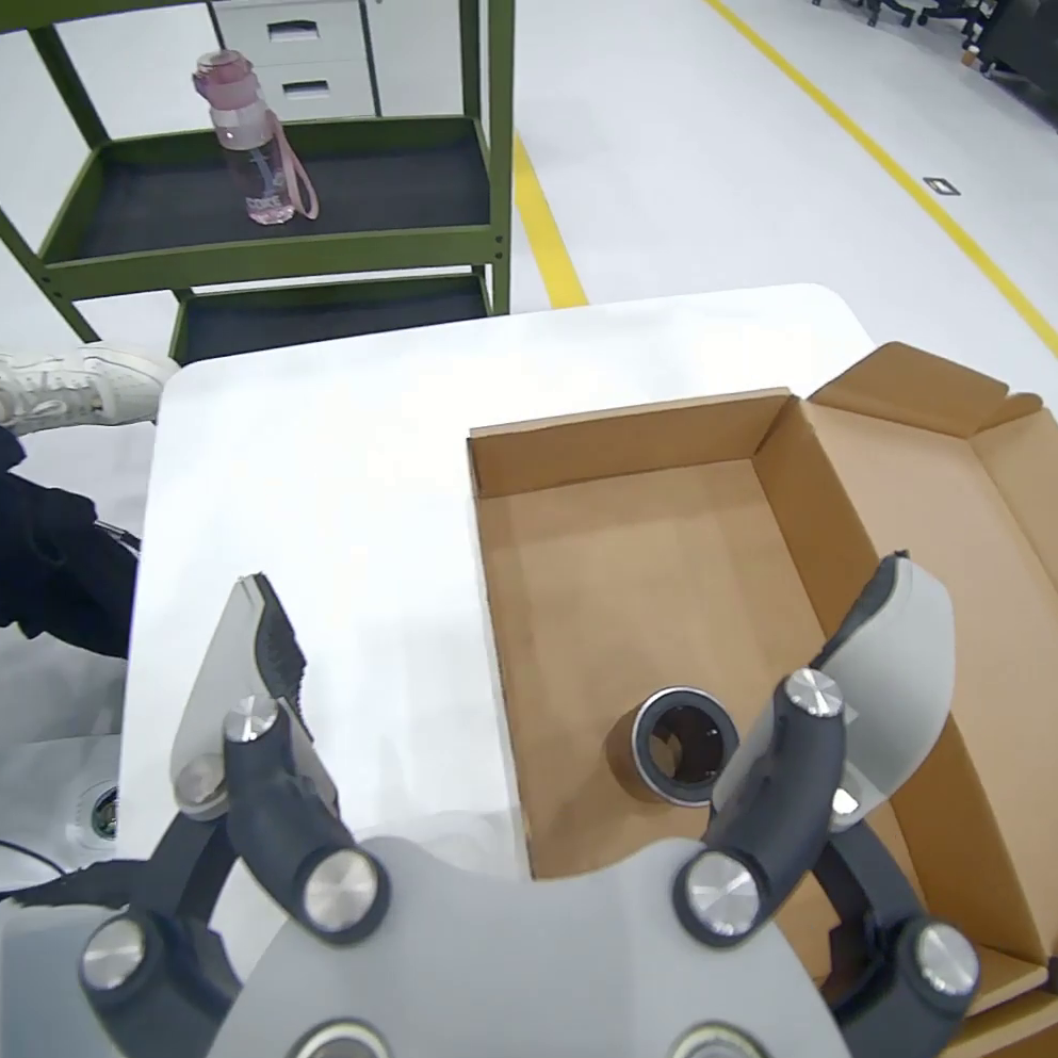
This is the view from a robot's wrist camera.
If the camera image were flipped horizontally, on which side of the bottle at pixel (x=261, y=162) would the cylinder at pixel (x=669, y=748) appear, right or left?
Left
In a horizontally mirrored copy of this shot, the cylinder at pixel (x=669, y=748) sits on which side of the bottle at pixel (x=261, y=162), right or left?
Left
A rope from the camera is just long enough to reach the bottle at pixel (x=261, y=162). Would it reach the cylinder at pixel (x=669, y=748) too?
Yes
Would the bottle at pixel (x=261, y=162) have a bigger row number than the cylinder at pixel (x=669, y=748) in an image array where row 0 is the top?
No
